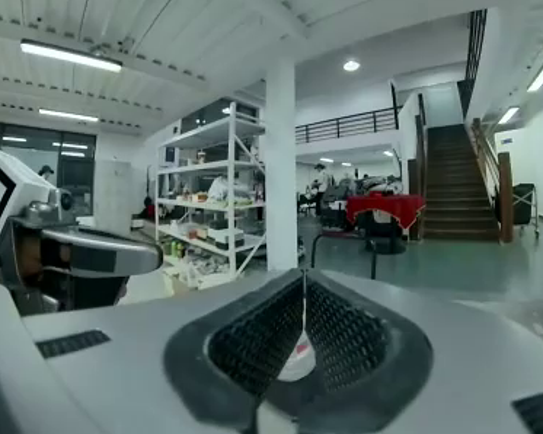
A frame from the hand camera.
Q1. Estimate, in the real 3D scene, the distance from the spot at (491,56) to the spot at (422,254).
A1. 2.79 m.

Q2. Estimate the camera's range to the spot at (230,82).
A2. 2.71 m.

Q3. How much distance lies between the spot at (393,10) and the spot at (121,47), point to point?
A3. 3.13 m.

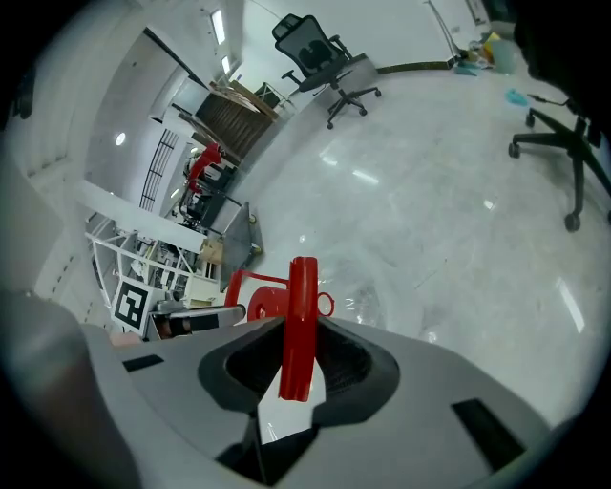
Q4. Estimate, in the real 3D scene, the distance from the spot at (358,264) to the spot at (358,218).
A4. 0.25 m.

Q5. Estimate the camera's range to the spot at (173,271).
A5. 1.59 m.

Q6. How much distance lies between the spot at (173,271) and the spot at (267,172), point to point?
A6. 1.89 m.

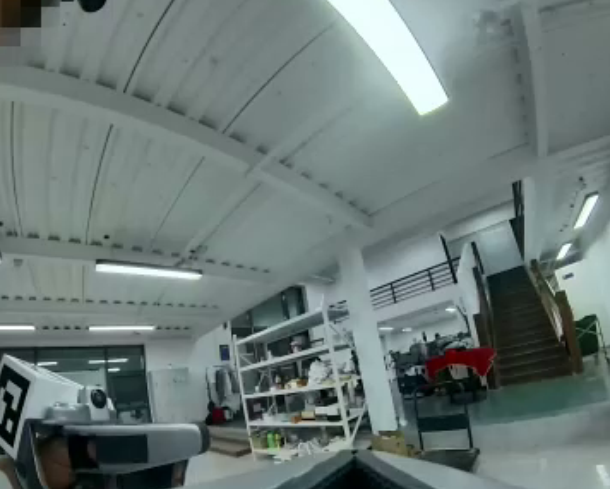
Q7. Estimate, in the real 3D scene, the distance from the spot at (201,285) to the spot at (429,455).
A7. 4.12 m.

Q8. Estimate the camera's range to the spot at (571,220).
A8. 3.48 m.

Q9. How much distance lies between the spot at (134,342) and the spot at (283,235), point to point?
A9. 4.95 m.

